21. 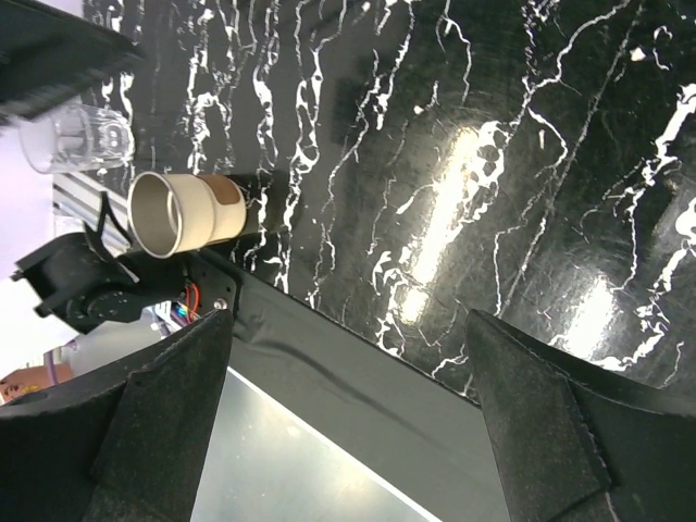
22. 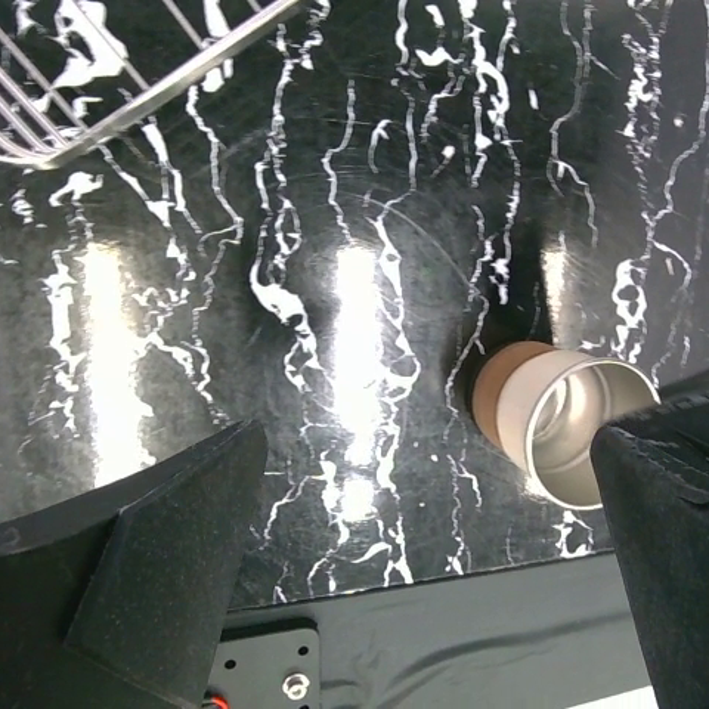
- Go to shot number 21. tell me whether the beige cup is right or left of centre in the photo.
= left
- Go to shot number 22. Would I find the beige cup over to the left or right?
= right
